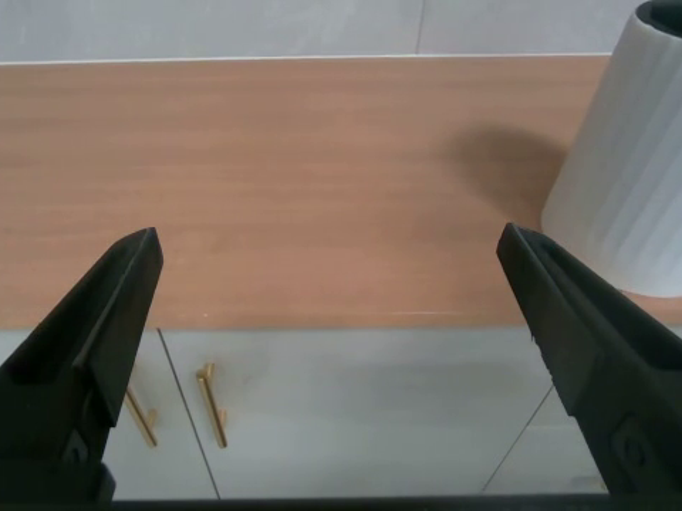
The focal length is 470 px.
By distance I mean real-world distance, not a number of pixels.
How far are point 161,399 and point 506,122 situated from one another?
1.841ft

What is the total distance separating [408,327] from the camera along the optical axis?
0.396m

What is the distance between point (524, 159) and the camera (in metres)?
0.582

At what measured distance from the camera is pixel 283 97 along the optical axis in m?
0.697

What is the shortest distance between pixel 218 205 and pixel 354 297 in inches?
7.50

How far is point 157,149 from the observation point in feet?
1.874

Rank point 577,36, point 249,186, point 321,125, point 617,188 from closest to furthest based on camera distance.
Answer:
point 617,188 < point 249,186 < point 321,125 < point 577,36

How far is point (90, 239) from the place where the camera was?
440mm

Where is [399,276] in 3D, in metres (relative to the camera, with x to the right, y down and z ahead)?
(0.051, 0.018, 0.423)

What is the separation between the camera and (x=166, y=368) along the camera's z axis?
0.419 meters

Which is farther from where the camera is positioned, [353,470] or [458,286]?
[353,470]

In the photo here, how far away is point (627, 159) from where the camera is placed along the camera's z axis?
1.192 feet

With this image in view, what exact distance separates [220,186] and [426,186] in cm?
23.1

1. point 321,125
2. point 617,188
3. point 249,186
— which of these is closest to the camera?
point 617,188

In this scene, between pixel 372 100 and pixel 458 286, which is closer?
pixel 458 286

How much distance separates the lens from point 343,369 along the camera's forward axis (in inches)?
17.52

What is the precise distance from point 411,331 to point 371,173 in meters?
0.213

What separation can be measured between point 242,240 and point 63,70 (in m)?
0.585

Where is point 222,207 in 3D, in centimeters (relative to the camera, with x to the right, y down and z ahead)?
(-12.7, -5.1, 48.5)

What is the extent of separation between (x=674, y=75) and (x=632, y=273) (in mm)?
155

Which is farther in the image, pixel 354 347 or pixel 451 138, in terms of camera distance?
pixel 451 138

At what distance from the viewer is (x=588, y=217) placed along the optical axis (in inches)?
15.99

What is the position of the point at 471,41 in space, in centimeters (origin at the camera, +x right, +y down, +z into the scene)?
(22.4, -37.5, 84.0)
